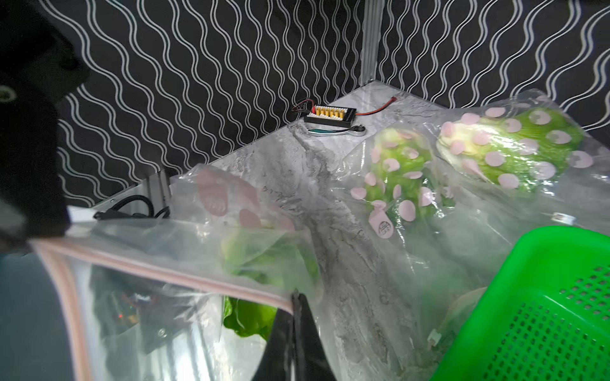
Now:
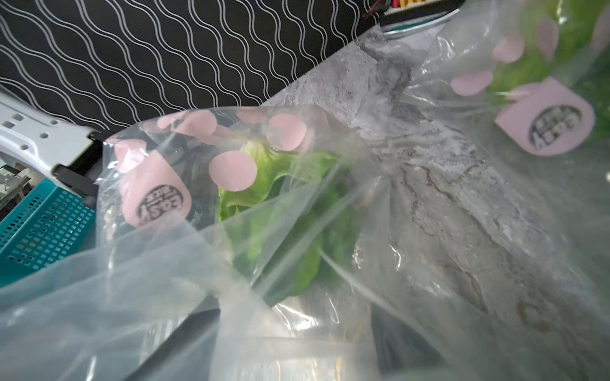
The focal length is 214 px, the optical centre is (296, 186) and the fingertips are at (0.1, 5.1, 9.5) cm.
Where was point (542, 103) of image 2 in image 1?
[381, 219]
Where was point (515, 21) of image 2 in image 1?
[372, 166]
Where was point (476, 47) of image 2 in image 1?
[358, 172]
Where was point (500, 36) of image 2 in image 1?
[367, 171]
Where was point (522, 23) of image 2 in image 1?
[375, 169]
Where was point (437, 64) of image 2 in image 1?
[343, 174]
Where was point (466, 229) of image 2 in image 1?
[359, 264]
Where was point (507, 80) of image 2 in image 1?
[371, 195]
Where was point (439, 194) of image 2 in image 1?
[347, 245]
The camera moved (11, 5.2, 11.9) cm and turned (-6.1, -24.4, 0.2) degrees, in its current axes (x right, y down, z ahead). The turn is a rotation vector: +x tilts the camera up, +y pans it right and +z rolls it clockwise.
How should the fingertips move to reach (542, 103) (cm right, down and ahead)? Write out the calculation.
Match in image 1: (381, 219)
Lens distortion: small, but non-square pixels can throw off triangulation
Estimated depth ≈ 11.3 cm
Right of the camera ≈ 13.1 cm
Down from the camera ≈ -4.1 cm
Offset = (right, down, depth) - fingertips = (13.1, -4.1, 11.3) - (0.1, 5.1, 9.5) = (13.0, -9.2, 1.8) cm
Is that point where the fingertips would close? no
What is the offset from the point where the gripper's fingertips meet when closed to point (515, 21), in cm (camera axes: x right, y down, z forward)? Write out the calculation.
Match in image 1: (372, 166)
Lens distortion: small, but non-square pixels can throw off triangulation
Estimated depth ≈ 15.9 cm
Right of the camera ≈ 16.4 cm
Down from the camera ≈ -11.5 cm
Offset = (right, down, depth) - fingertips = (16.4, -11.5, 15.9) - (0.1, 5.1, 9.5) = (16.3, -16.6, 6.4) cm
Is that point where the fingertips would close? no
